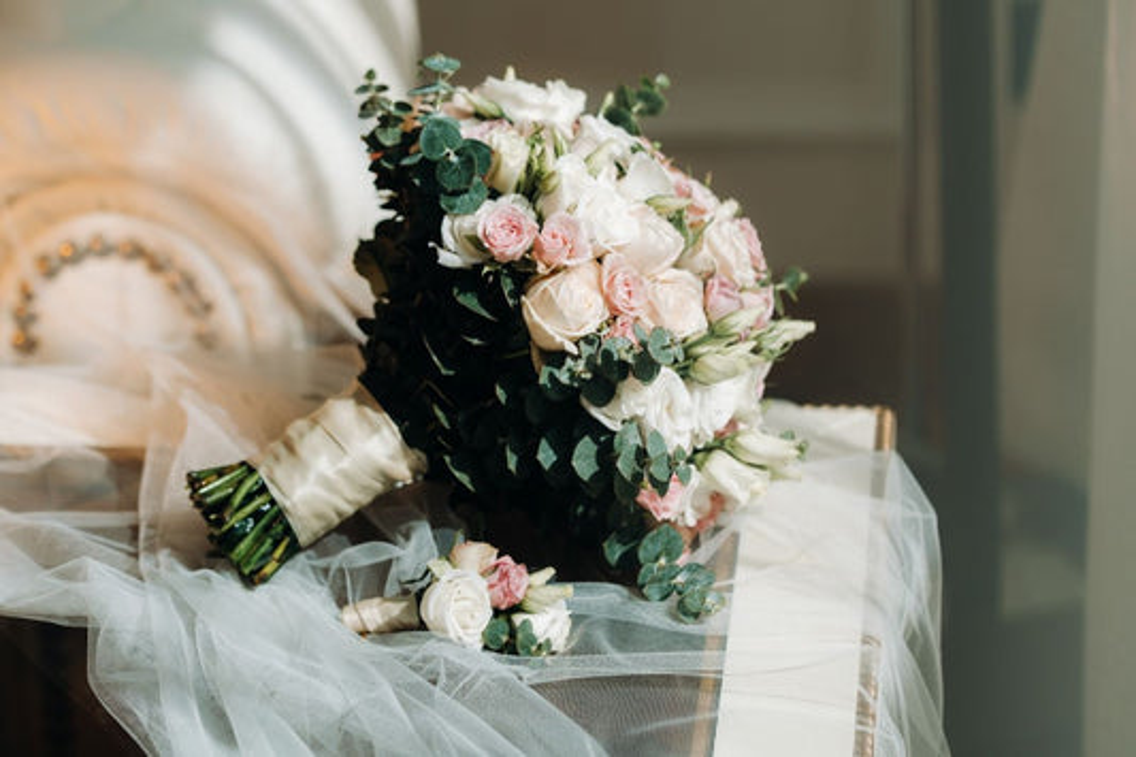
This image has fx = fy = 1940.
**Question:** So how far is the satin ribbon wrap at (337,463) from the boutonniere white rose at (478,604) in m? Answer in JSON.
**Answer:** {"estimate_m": 0.119}

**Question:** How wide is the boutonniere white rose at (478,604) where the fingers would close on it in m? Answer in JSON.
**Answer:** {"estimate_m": 0.048}

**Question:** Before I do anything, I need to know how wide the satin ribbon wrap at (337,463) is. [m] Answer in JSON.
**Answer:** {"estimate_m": 0.052}

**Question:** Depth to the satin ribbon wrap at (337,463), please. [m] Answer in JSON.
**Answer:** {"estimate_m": 0.948}

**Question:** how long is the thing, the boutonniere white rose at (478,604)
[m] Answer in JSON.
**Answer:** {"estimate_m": 0.102}

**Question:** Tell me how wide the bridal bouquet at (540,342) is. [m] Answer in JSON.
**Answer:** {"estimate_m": 0.296}

